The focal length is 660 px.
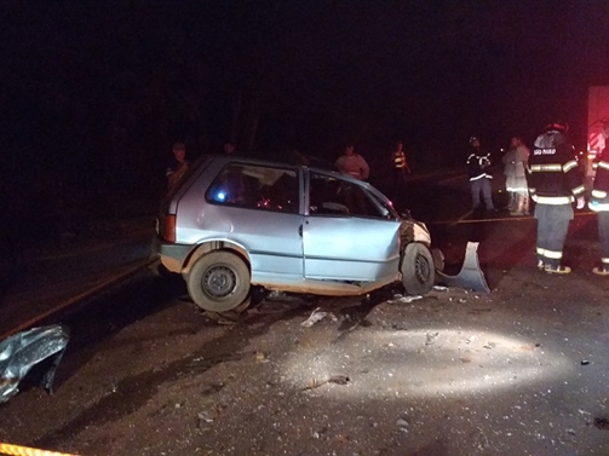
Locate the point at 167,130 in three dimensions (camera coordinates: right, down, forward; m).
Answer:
(-4.24, -3.04, 20.84)

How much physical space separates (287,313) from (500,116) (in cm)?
5290

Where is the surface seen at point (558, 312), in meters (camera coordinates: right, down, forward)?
(2.69, 0.90, 6.91)

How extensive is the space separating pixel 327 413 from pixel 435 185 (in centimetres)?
1916

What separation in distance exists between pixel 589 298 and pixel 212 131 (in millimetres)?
18817

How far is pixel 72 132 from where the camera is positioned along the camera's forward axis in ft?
56.8

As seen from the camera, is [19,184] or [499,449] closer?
[499,449]

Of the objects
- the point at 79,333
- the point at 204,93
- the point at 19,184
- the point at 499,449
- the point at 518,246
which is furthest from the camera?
the point at 204,93

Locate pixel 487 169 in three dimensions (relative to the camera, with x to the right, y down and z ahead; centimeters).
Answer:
(401, -127, 1440)

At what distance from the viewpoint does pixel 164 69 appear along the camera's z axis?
66.1 ft

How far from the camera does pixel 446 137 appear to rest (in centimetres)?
4530

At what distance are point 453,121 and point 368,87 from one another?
48.1 ft

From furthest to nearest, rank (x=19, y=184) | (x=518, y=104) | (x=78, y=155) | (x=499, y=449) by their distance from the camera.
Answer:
(x=518, y=104) → (x=78, y=155) → (x=19, y=184) → (x=499, y=449)

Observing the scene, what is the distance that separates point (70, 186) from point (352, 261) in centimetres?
993

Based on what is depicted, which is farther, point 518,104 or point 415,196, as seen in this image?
point 518,104

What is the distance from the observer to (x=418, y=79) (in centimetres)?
4510

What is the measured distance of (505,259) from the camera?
954 cm

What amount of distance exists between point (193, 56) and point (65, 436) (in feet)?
60.2

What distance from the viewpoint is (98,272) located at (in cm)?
947

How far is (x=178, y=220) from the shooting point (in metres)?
6.86

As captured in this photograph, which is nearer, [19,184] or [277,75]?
[19,184]

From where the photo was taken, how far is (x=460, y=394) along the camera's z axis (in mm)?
5003

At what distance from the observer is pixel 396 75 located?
4044 centimetres
